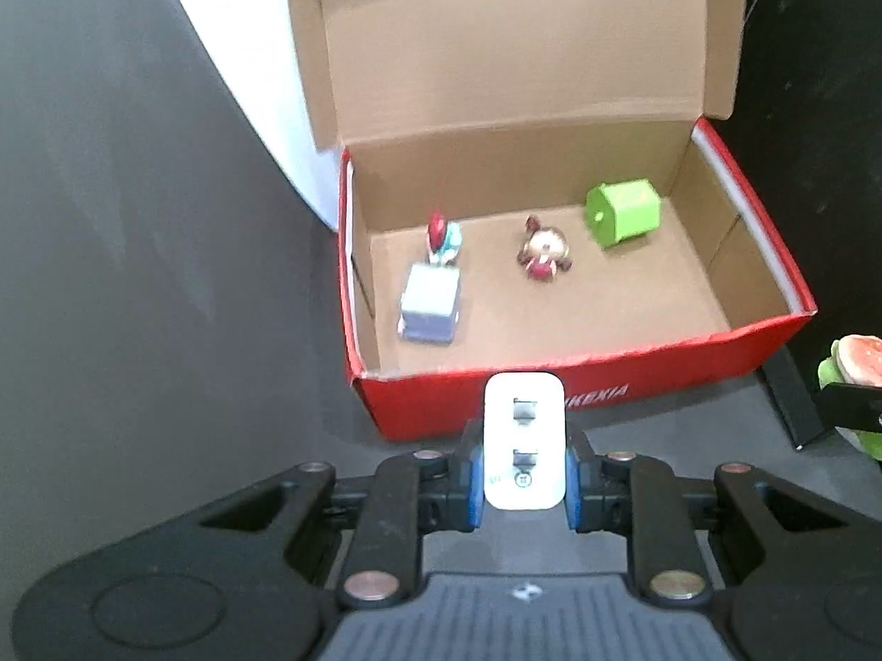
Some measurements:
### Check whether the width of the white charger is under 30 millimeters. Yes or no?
Yes

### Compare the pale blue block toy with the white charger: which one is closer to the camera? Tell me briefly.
The white charger is nearer.

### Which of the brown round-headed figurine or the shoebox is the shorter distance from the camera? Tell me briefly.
The shoebox sits closer.

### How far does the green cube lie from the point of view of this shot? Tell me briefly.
449 millimeters.

